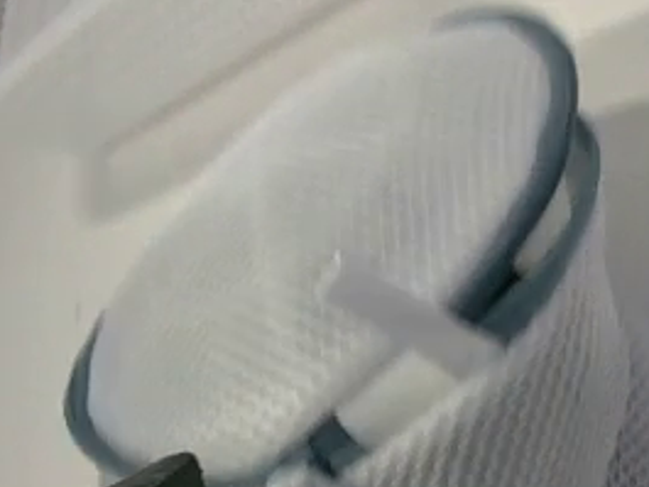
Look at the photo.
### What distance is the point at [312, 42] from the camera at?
0.476 m

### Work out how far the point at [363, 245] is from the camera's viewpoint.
0.224 m

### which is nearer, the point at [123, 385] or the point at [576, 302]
the point at [576, 302]

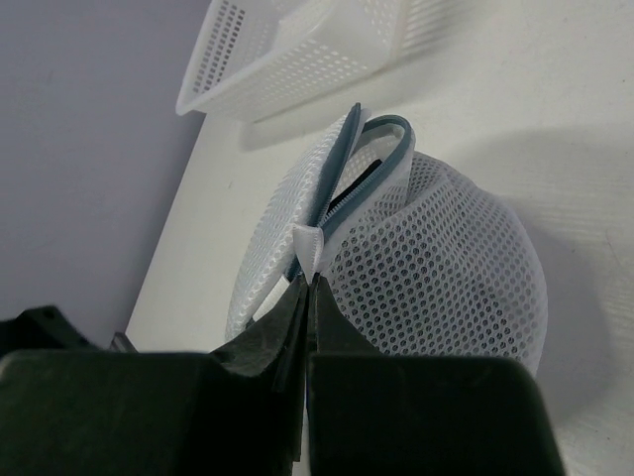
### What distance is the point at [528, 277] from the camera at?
0.175 m

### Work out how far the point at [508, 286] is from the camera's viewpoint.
0.172 m

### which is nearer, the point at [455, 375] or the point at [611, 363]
the point at [455, 375]

